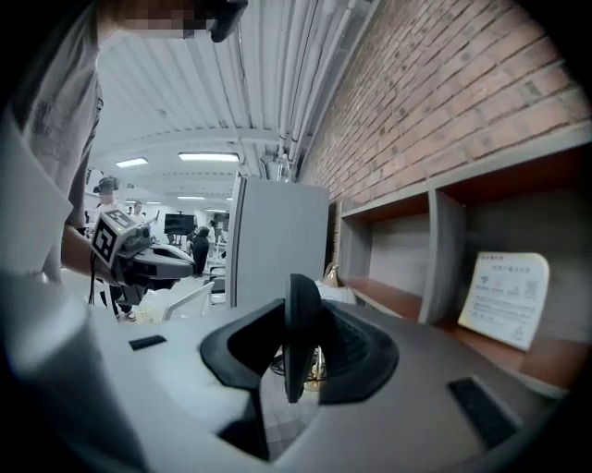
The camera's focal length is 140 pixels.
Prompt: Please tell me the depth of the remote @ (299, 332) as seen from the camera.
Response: 2.6 inches

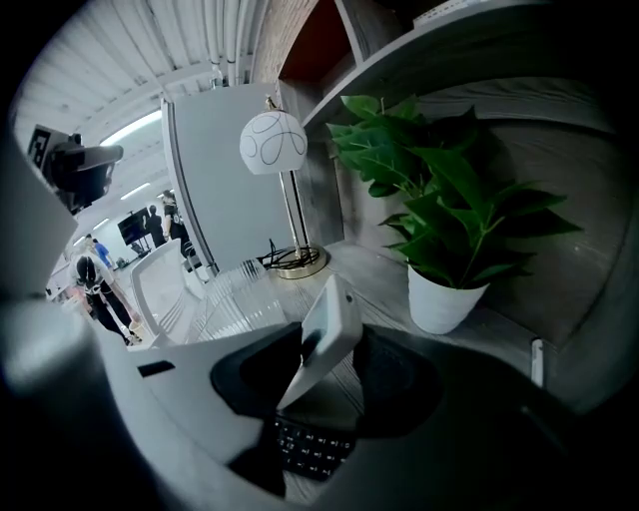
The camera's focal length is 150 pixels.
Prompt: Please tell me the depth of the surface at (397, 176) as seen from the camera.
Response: 6.5 inches

